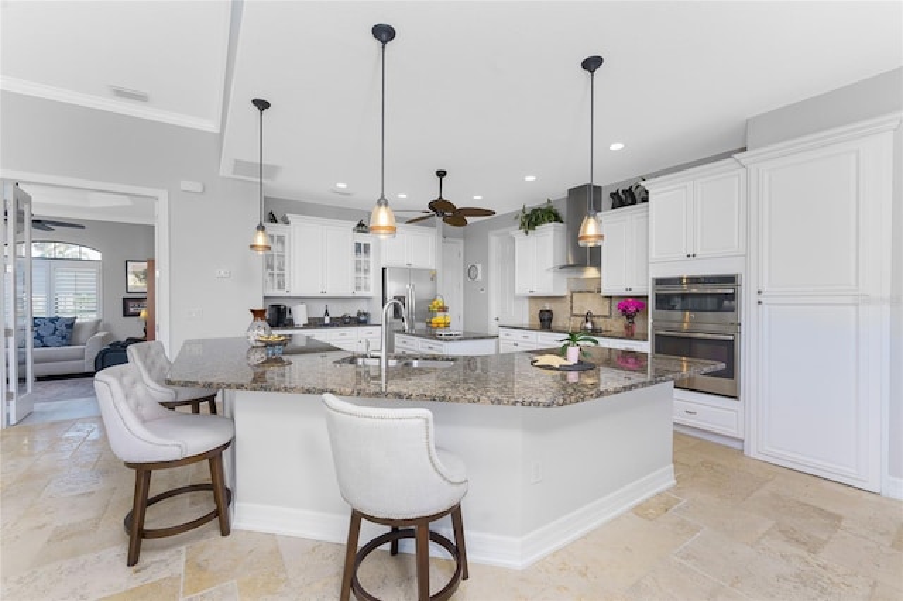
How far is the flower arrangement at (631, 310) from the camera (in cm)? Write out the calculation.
Edge pixels: (616, 306), (646, 306)
True span ≈ 31.6 cm
Span in the image = 646 − 616 = 30 px
Focal length ≈ 410 px
Depth = focal length × true span ÷ span in the image = 410 × 31.6 ÷ 30 = 431.9 cm
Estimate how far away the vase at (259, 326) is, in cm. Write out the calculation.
Edge pixels: (259, 307), (259, 345)
True span ≈ 26.1 cm
Span in the image = 345 − 307 = 38 px
Depth = focal length × true span ÷ span in the image = 410 × 26.1 ÷ 38 = 281.6 cm
